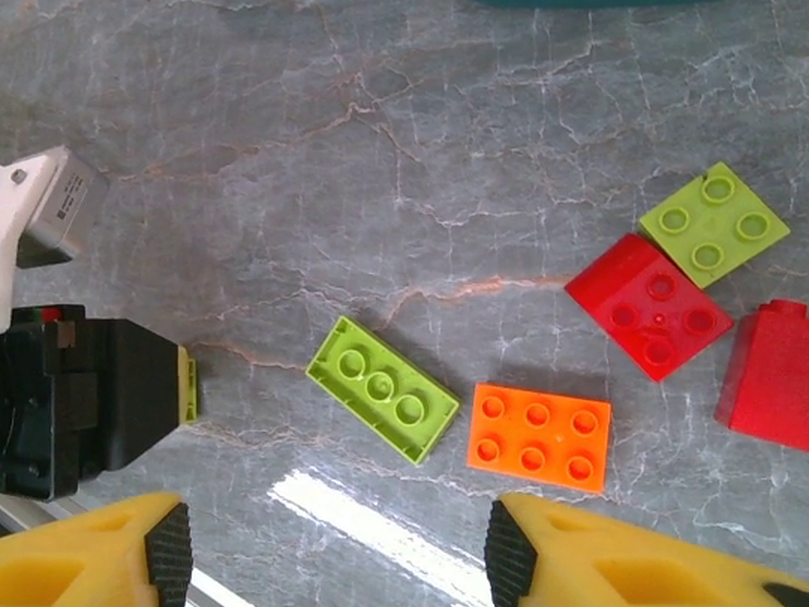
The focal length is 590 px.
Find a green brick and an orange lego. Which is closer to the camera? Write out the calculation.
Green brick: pixel (378, 385), depth ≈ 25.3 cm
Orange lego: pixel (544, 438), depth ≈ 21.1 cm
Compare the depths: 21.1 < 25.3
Closer to the camera: orange lego
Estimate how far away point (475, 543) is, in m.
0.237
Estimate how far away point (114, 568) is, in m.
0.066
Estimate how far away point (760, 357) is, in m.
0.175
